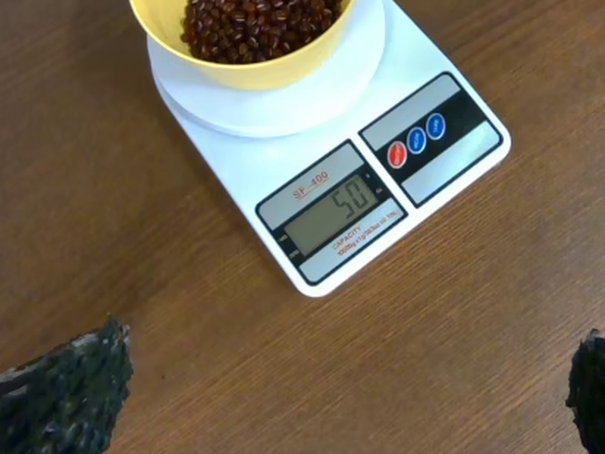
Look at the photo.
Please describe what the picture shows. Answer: A yellow bowl of small reddish-brown beans or beads rests on a white digital scale on a brown wood-grain surface, with dark gripper parts visible at the lower left and right edges.
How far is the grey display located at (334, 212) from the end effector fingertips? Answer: About 18 centimetres.
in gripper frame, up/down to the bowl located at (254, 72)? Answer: Shift 2 centimetres up to line up.
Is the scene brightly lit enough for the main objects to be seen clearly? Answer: Yes, it is adequately lit
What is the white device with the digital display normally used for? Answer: Weighing items
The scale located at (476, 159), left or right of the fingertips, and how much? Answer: Just about 7 centimetres right.
